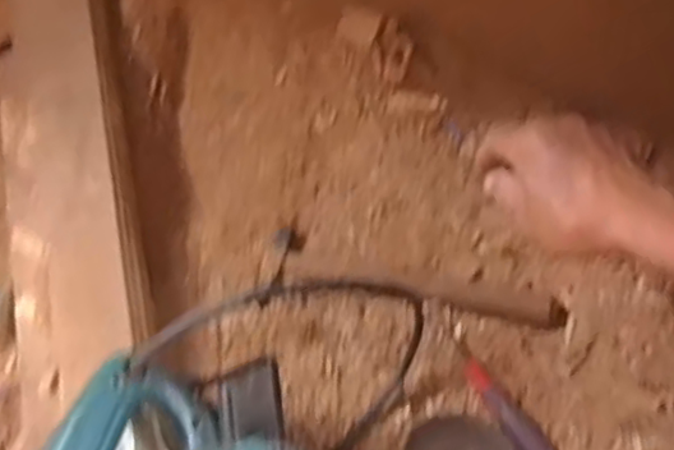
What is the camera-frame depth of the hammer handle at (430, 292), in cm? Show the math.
Edge pixels: (305, 274), (567, 320)
Physical span parallel to the image plane ≈ 25.4 cm
Apparent span = √((567 - 305)² + (320 - 274)²) = 266 px
Focal length ≈ 790 px
Distance = focal length × physical span / apparent span = 790 × 25.4 / 266 = 75.4 cm
